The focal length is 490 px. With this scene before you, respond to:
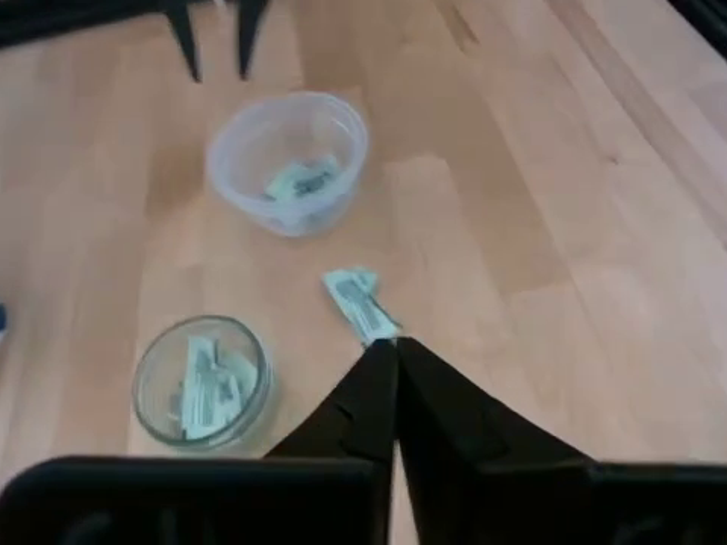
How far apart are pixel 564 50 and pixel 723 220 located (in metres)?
0.194

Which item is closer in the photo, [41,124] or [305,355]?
[305,355]

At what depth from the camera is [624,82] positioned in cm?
38.9

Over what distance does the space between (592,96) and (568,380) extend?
0.774 ft

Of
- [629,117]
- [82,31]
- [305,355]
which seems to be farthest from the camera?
[82,31]

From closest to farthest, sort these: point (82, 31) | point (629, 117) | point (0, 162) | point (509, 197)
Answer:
point (509, 197) → point (629, 117) → point (0, 162) → point (82, 31)

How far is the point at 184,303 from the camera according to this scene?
12.73 inches

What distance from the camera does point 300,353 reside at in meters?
0.295

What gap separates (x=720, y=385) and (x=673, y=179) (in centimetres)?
14.3

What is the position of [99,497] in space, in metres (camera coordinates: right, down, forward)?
(-0.020, 0.017, 0.035)

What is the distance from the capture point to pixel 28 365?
0.309 m

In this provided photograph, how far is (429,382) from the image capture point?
83 mm

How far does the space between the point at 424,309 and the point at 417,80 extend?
21.9cm

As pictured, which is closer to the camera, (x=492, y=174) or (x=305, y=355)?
(x=305, y=355)

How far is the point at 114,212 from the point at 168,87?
0.150 m

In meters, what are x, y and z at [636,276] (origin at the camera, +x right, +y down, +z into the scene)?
(0.163, 0.002, 0.300)

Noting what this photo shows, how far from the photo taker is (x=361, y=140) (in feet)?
1.027

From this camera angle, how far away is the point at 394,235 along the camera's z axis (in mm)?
334

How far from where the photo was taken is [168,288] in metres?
0.330

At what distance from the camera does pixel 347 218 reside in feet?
1.138

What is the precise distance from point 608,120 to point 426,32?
7.24 inches

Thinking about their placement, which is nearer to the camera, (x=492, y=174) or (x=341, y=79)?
(x=492, y=174)

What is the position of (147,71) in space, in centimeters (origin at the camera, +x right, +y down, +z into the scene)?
(-21.2, -19.7, 47.1)
